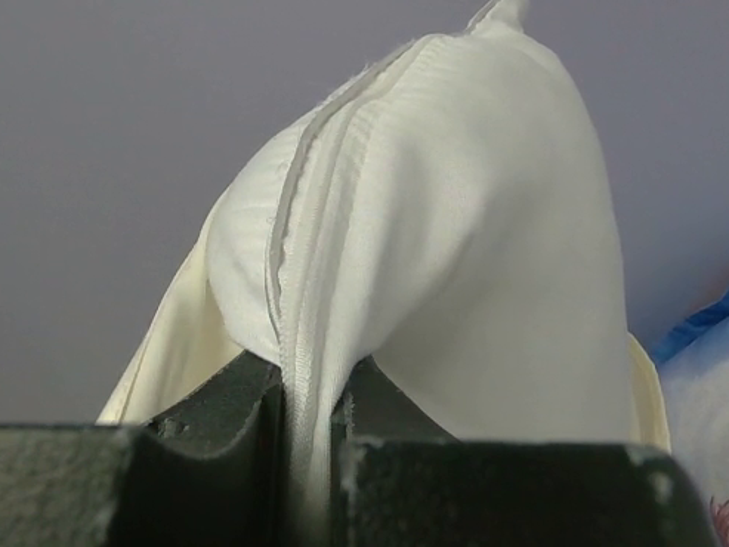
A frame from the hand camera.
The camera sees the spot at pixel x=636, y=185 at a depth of 59.6 centimetres.
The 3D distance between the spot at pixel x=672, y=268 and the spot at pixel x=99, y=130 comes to 62.2 centimetres.
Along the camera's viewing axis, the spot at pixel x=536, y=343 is 17.5 centimetres out.
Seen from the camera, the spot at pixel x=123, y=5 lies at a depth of 44.8 centimetres.
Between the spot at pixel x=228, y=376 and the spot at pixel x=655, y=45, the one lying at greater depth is the spot at pixel x=655, y=45.
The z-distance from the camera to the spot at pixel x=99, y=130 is 50.2 centimetres.
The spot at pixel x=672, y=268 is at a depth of 66.8 centimetres.
